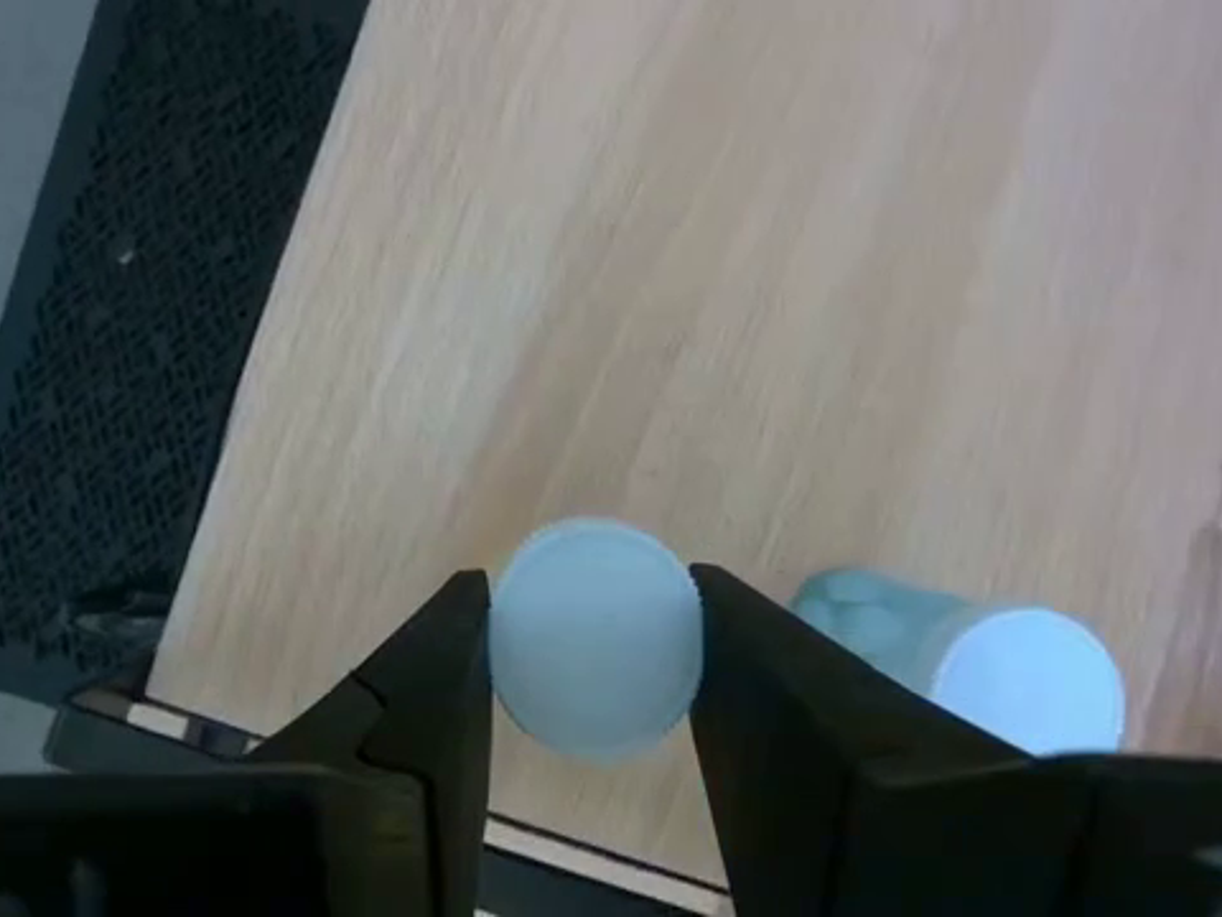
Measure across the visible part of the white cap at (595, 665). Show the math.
True size ≈ 2.7 cm
Edge pixels: (595, 520), (595, 760)
Size in pixels = 760 − 520 = 240 px
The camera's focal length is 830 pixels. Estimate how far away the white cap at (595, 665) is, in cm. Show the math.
Depth = focal length × true size ÷ size in pixels = 830 × 2.7 ÷ 240 = 9.3 cm
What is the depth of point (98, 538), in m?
0.586
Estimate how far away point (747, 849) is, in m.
0.085
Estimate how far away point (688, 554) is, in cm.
16.8
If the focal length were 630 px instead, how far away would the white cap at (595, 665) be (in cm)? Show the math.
Depth = focal length × true size ÷ size in pixels = 630 × 2.7 ÷ 240 = 7.1 cm
